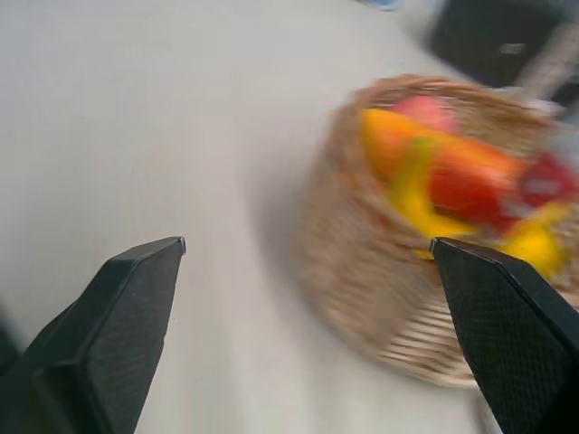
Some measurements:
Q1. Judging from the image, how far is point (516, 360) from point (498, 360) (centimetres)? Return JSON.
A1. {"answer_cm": 0.6}

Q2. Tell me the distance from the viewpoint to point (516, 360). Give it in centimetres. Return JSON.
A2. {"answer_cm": 6.6}

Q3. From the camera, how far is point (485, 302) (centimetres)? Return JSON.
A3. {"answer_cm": 7.6}

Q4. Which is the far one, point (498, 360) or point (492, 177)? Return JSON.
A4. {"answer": "point (492, 177)"}

